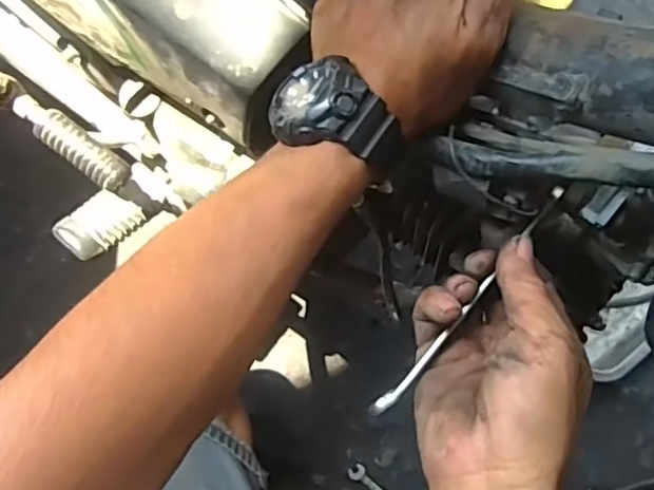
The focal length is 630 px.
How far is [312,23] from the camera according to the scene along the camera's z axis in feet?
1.137

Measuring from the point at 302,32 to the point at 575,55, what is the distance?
0.491 feet

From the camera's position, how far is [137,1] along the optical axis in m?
0.365

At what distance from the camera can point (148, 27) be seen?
37.3 centimetres

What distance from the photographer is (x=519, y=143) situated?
1.022 feet

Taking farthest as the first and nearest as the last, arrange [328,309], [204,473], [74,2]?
[328,309] → [204,473] → [74,2]

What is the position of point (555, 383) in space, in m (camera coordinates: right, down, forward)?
(0.098, 0.060, 0.271)

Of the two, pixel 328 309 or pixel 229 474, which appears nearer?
pixel 229 474

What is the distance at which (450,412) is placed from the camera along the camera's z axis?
291 millimetres

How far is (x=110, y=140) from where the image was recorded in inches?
22.79

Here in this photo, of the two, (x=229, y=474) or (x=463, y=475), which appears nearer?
(x=463, y=475)

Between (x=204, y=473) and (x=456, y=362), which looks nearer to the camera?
(x=456, y=362)

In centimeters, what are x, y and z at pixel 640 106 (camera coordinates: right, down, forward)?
(12.7, -5.6, 25.5)

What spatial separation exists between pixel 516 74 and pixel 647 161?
0.072 metres

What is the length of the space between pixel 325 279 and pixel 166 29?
463 mm

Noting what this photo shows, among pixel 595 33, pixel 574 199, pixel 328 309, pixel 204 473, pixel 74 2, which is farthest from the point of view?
pixel 328 309

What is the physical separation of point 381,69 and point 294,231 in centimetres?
9.6

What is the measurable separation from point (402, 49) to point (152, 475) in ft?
0.714

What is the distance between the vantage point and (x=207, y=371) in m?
0.244

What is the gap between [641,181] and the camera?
269mm

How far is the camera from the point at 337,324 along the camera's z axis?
2.563 feet

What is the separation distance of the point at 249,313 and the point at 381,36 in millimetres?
152

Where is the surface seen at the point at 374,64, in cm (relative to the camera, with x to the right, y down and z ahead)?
(2.4, -9.0, 31.4)
